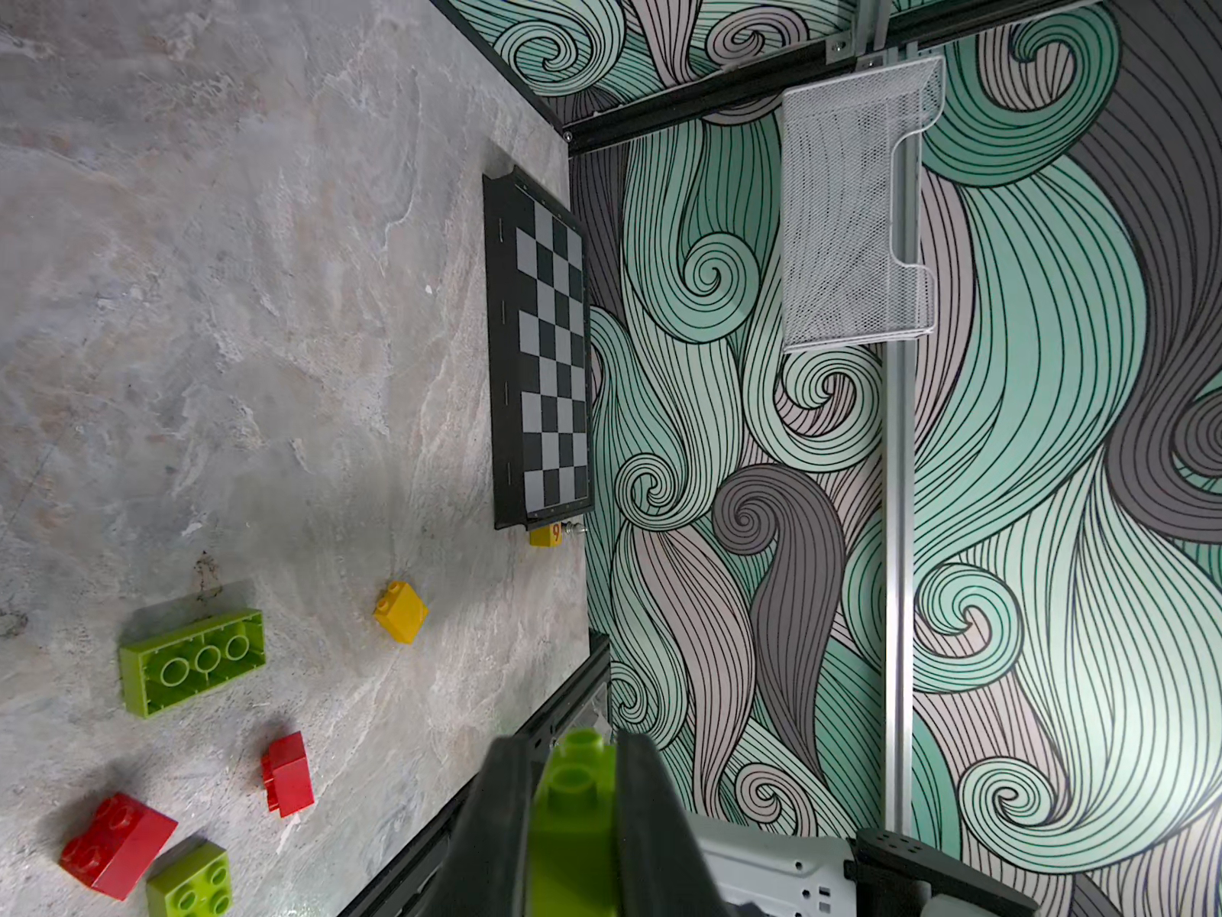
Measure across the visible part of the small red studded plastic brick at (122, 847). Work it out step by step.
True span: about 3.4 cm
Opposite edges: (91, 826), (149, 866)
Span in the image = sqrt((149 - 91)^2 + (866 - 826)^2) = 70 px
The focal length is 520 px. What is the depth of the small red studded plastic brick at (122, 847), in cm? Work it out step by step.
Distance from the camera = focal length * true span / span in the image = 520 * 3.4 / 70 = 25.3 cm
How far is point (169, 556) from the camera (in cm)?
28.5
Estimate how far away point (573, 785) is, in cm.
7.8
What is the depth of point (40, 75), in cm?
24.0
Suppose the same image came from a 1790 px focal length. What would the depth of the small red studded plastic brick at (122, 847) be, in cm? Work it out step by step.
Distance from the camera = focal length * true span / span in the image = 1790 * 3.4 / 70 = 86.9 cm
